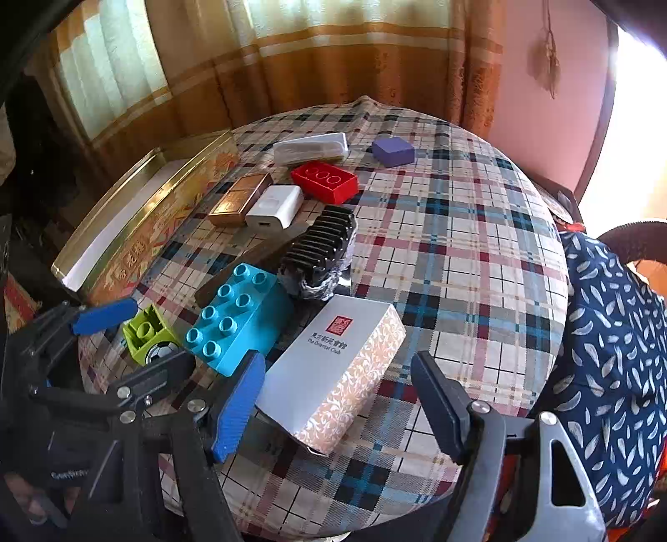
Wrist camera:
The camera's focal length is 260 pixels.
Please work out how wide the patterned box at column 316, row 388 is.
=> Probably around 0.047 m.
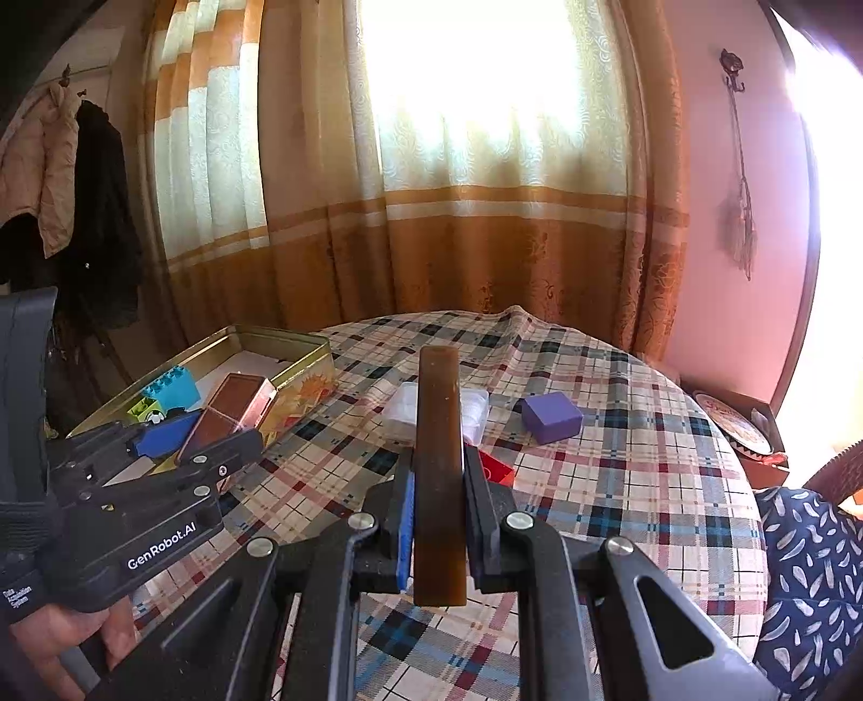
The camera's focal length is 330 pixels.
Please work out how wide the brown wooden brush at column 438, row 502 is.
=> Probably around 0.015 m.
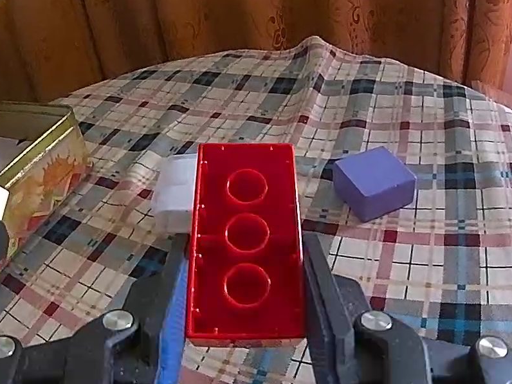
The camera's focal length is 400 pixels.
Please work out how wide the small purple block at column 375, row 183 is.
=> Probably around 0.045 m.
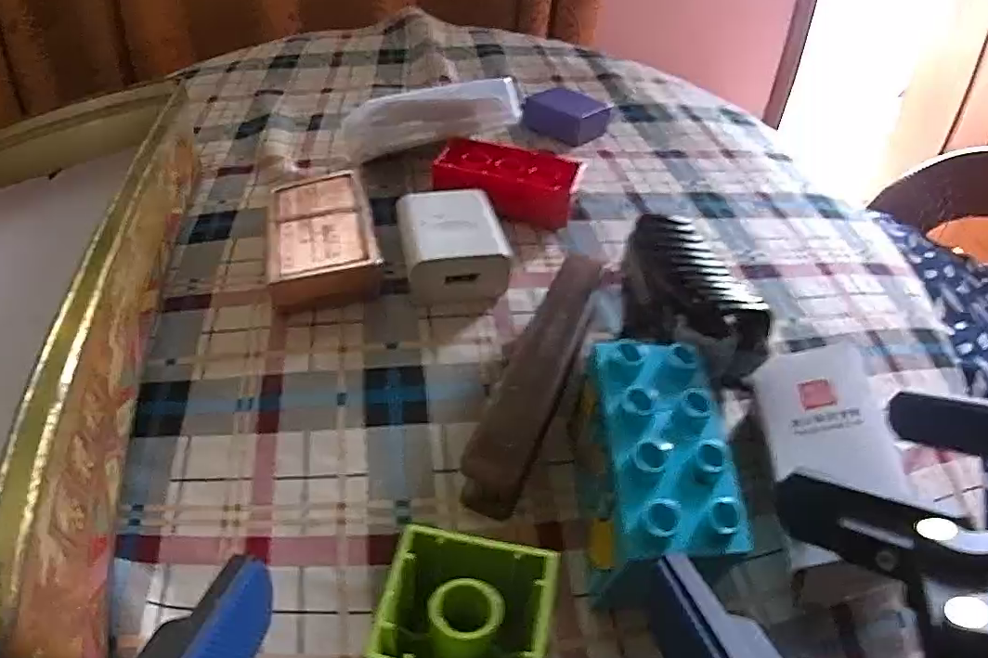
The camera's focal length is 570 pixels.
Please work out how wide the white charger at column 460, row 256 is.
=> Probably around 0.038 m.
